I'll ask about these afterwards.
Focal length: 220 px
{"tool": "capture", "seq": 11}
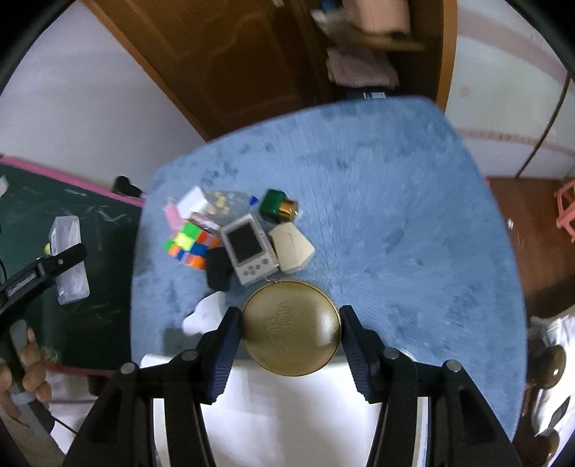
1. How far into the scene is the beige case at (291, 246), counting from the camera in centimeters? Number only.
26.0
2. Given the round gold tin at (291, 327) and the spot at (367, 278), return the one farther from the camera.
spot at (367, 278)
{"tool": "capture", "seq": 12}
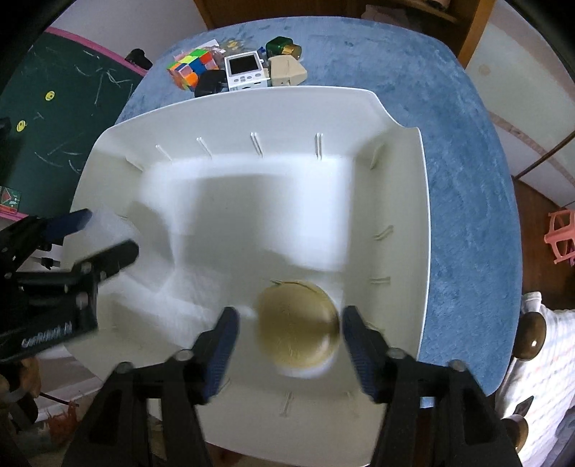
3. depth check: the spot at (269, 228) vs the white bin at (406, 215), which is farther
spot at (269, 228)
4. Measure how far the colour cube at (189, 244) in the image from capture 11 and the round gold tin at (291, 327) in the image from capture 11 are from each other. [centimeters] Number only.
22.3
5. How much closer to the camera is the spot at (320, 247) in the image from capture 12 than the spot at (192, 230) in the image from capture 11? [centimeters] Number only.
9.1
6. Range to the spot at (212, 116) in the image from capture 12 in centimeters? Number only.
15.2
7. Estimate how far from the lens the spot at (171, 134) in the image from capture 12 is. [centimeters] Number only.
17.4
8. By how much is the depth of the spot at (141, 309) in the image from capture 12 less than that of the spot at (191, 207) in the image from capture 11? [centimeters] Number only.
12.1
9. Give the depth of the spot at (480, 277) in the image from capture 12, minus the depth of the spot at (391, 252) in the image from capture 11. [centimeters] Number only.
-8.5
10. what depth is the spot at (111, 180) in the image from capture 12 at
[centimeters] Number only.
18.7
